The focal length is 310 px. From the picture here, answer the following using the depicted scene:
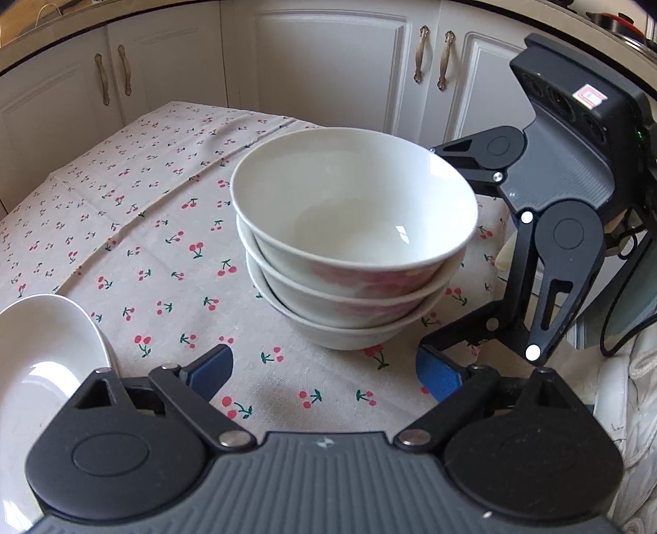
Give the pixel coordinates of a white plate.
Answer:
[45, 341]

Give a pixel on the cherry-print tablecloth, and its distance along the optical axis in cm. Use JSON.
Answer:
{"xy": [164, 263], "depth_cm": 21.5}

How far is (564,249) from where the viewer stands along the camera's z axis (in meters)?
0.116

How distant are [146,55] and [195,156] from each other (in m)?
0.557

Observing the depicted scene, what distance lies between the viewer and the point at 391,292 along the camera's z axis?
106 mm

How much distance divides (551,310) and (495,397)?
0.064 m

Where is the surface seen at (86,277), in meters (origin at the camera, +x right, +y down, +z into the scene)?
(-0.204, 0.002, 0.202)

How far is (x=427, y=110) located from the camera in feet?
1.968

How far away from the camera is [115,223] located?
242mm

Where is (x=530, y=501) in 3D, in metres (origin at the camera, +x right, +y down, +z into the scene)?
(0.037, 0.041, 0.034)

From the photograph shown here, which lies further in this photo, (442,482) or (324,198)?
(324,198)

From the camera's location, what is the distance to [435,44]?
0.475m

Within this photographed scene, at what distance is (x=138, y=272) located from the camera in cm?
20.8

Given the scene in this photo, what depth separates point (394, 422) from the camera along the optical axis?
5.80 inches

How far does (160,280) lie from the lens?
0.671ft

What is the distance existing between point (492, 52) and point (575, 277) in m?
0.586

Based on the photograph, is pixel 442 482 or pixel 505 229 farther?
pixel 505 229

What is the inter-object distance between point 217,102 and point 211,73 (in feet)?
0.356

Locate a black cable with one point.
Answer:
(608,312)

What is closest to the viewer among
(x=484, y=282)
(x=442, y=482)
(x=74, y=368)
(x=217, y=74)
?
(x=442, y=482)
